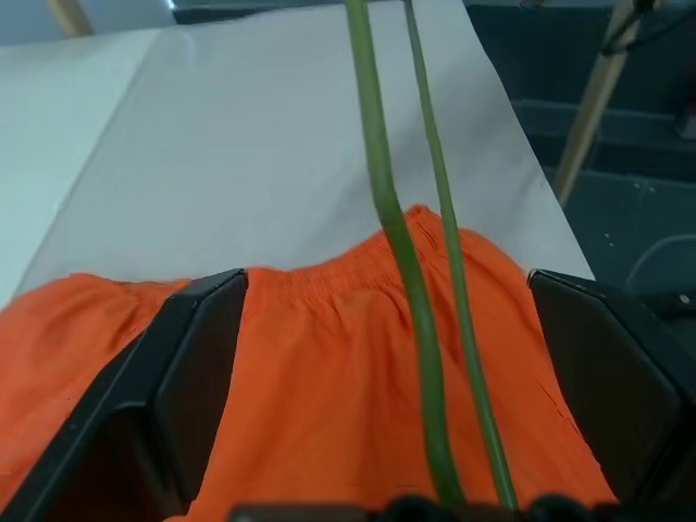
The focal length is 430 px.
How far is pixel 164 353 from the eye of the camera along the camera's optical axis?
0.221ft

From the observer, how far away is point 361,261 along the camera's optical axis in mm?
270

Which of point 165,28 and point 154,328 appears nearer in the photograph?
point 154,328

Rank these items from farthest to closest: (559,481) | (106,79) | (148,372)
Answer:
1. (106,79)
2. (559,481)
3. (148,372)

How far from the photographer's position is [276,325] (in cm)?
23.2

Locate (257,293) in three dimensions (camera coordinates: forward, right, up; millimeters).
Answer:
(250, -51, -18)

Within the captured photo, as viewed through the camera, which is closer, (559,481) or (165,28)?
(559,481)

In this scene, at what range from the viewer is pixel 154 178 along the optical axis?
1.201 feet

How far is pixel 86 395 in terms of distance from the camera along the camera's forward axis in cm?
6.2

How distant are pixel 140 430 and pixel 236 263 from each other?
0.240 meters

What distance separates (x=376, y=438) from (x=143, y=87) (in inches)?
17.89

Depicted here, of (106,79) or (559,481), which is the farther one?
(106,79)

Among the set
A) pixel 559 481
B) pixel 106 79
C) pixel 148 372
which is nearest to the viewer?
pixel 148 372

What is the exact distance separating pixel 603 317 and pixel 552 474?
141 millimetres

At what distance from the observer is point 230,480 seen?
0.193 metres

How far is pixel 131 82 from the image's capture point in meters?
0.483

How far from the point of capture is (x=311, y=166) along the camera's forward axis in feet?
1.153

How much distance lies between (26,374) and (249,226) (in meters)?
0.159

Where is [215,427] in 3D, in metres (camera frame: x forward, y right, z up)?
(0.081, -0.024, -0.032)

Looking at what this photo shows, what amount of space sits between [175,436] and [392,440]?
149mm

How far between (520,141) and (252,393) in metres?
0.276

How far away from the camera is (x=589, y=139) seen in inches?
26.99

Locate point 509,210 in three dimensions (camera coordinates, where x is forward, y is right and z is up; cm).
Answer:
(29.5, 11.3, 3.5)
